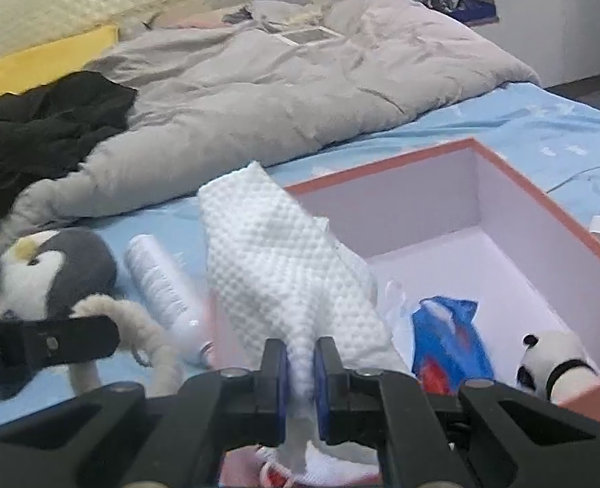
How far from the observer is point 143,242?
60.5 cm

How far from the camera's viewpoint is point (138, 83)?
108.6 centimetres

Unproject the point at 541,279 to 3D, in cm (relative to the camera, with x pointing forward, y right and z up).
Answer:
(45.3, 23.7, -3.5)

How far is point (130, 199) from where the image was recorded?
745 mm

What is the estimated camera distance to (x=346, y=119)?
0.79 metres

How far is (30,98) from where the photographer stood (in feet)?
3.43

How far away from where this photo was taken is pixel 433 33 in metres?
1.06

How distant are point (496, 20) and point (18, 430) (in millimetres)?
2031

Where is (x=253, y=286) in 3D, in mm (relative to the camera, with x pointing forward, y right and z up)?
(155, -14, -13)

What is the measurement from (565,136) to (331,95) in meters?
0.39

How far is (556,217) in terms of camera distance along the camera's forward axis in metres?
0.40

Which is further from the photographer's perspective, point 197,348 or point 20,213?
point 20,213

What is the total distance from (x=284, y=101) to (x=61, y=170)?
0.38m

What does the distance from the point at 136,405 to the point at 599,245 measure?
14.36 inches

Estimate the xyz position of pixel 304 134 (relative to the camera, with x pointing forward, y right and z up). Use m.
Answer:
(0.768, 0.006, 0.170)

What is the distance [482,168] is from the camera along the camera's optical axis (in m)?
0.52

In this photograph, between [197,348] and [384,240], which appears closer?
[197,348]

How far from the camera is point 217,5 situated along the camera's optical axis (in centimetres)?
180.6

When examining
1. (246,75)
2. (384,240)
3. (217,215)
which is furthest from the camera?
(246,75)

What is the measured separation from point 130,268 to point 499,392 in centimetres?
57.0

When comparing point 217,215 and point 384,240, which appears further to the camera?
point 384,240

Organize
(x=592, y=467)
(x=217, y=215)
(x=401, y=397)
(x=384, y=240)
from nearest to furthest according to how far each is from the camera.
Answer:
1. (x=592, y=467)
2. (x=401, y=397)
3. (x=217, y=215)
4. (x=384, y=240)

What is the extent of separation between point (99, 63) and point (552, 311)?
3.543ft
